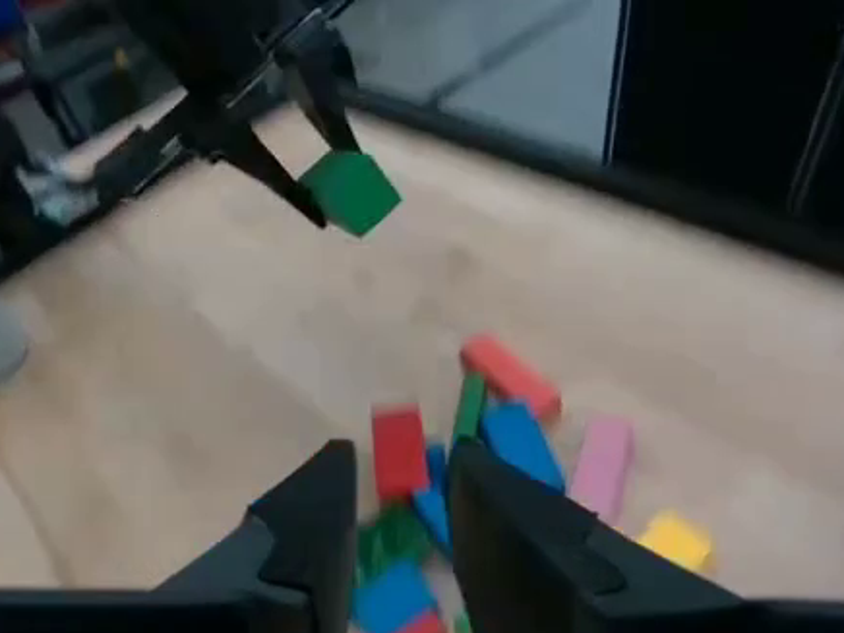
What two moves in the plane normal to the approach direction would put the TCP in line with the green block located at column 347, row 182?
0.5in to the left; 0.9in up
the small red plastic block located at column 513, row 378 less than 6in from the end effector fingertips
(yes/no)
no
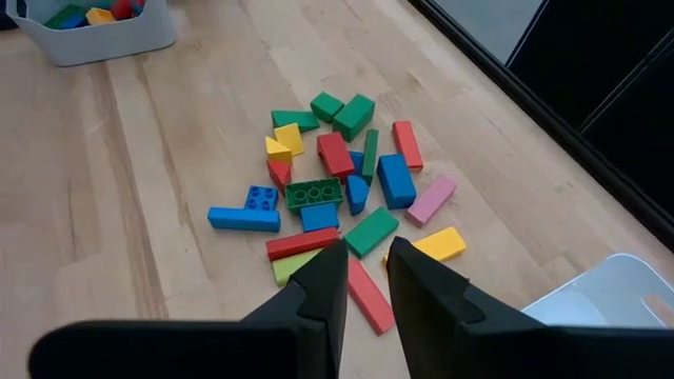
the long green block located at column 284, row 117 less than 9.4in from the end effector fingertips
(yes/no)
no
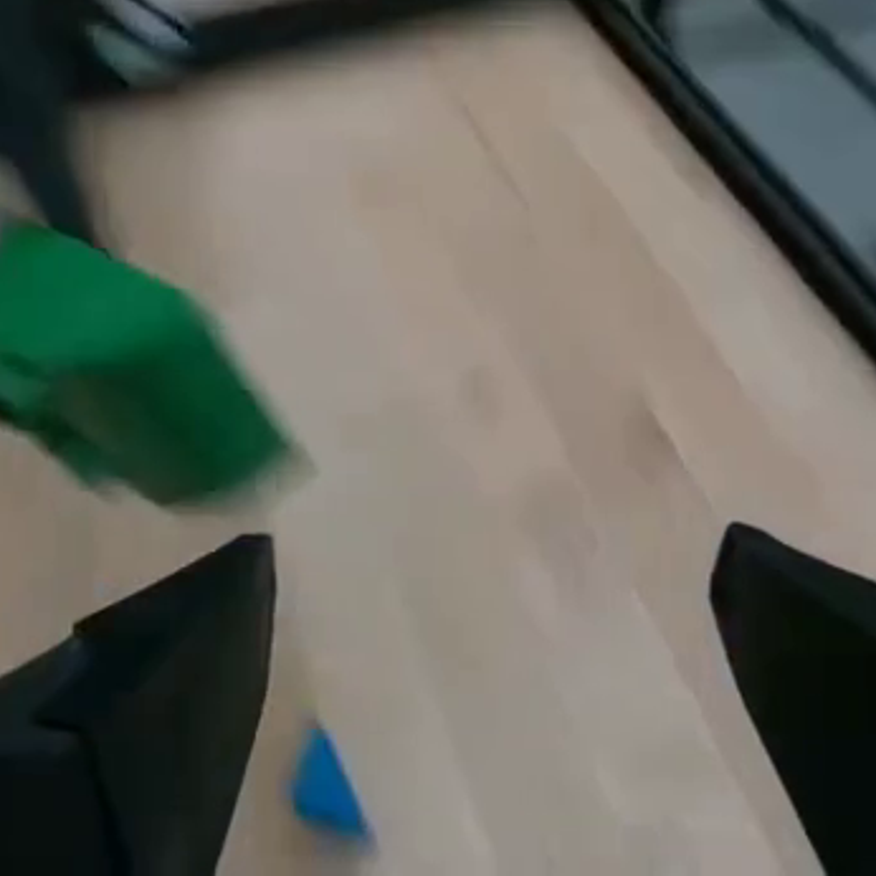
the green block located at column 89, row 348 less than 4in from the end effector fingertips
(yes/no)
yes
